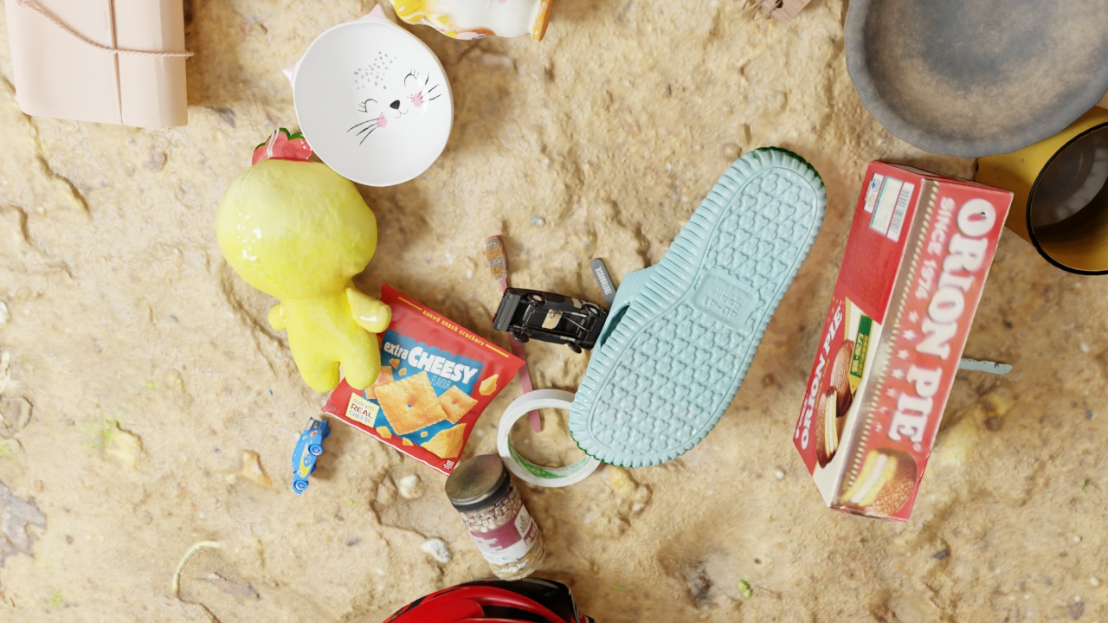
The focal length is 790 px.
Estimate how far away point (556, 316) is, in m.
0.619
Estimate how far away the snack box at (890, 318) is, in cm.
56.8
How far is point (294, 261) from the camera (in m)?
0.572
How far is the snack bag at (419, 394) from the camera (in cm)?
67.7
